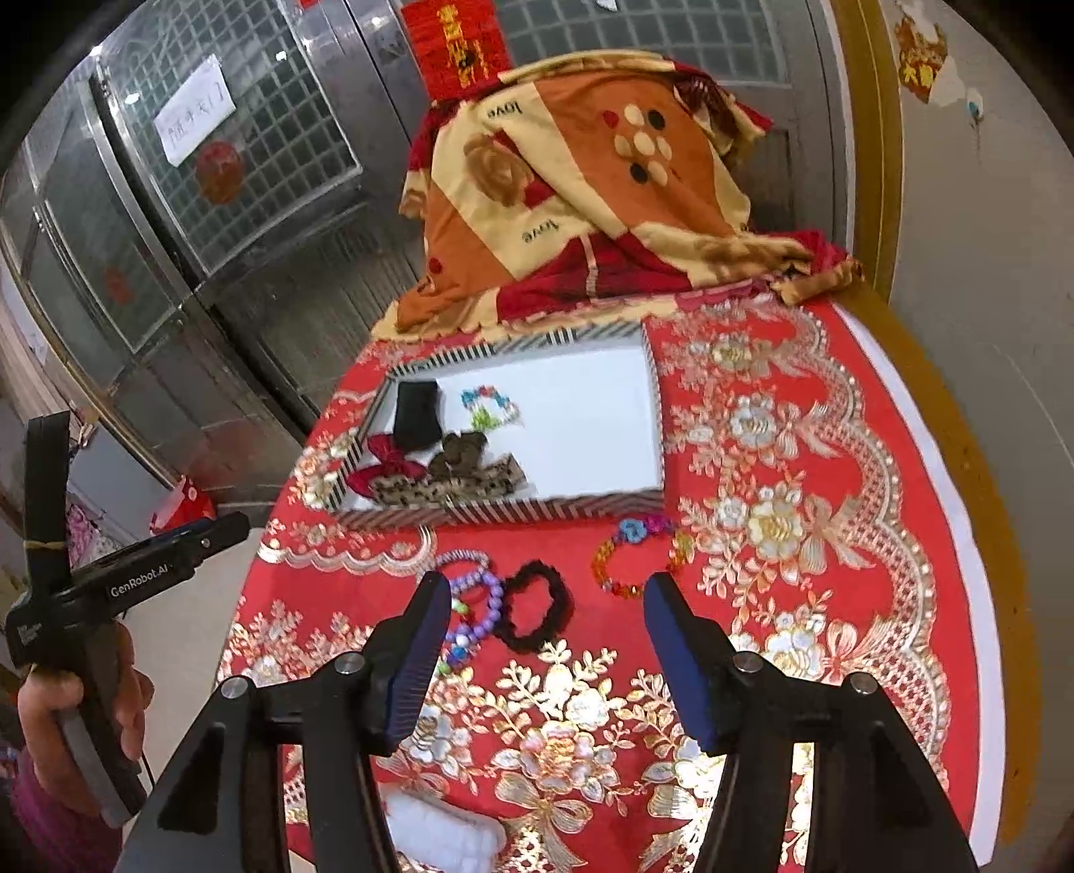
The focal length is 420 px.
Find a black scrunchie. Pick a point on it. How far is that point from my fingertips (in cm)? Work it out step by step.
Where the fingertips would meet: pixel (545, 590), depth ≈ 12.9 cm
Black scrunchie: pixel (557, 616), depth ≈ 29.0 cm
Ahead = object depth - fingertip depth = 29.0 - 12.9 = 16.1 cm
Right of the fingertips ≈ 1.0 cm
Down from the fingertips ≈ 6.5 cm
Distance = √(ahead² + right² + down²) = √(16.1² + 1.0² + 6.5²) = 17.4 cm
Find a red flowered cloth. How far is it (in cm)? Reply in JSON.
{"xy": [799, 489], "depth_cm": 29.6}
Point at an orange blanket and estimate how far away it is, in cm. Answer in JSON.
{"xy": [576, 180], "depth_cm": 50.1}
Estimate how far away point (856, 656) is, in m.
0.205
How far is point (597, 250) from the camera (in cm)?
55.0
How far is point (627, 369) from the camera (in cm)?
43.5
